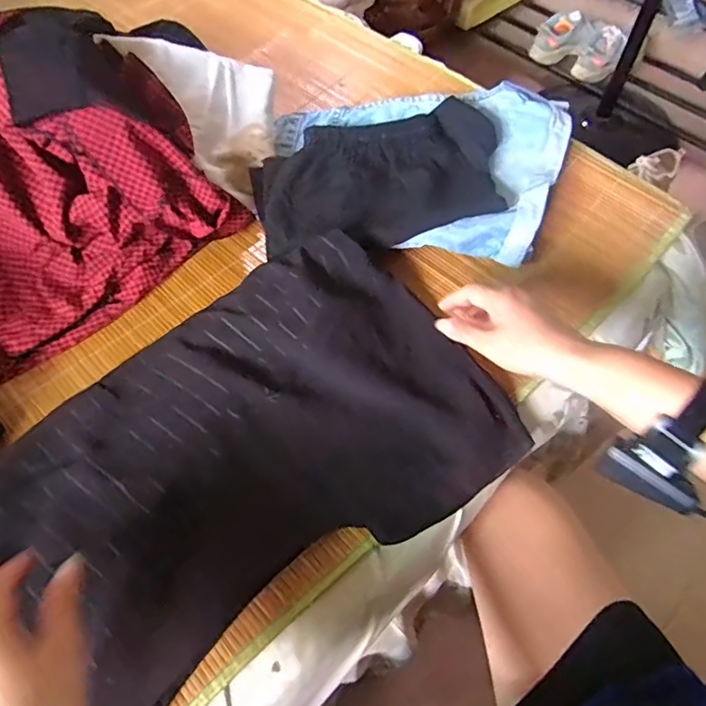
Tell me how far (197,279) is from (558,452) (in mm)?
473

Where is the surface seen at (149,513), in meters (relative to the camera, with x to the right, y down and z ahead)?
(-0.169, 0.132, 0.456)

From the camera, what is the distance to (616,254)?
0.615 meters

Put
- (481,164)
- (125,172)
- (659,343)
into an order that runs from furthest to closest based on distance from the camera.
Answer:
(659,343)
(481,164)
(125,172)

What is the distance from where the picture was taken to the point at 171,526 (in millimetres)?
454

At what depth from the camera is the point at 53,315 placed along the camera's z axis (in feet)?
1.815

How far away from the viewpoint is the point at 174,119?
0.569 metres

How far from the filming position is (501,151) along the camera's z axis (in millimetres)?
651

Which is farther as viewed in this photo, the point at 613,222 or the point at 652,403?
the point at 613,222

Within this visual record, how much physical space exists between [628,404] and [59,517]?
453 millimetres

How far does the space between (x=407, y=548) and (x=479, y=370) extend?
171 millimetres

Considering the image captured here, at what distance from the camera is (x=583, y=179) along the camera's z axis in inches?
25.77

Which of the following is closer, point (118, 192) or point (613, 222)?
point (118, 192)

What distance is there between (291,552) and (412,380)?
182 mm

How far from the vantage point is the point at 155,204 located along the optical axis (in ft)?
1.755

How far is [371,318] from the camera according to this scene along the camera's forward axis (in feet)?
1.770

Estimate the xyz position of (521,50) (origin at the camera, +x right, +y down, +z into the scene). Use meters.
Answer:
(0.530, -0.954, 1.670)

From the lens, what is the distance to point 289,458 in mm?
477

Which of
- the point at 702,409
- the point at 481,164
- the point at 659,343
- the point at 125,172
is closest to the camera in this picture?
the point at 702,409

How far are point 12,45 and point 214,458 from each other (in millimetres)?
409

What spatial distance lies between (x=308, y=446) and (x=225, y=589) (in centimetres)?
12.9

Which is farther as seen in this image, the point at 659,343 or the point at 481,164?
the point at 659,343

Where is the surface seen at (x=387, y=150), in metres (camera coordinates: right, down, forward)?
(0.040, -0.240, 0.630)
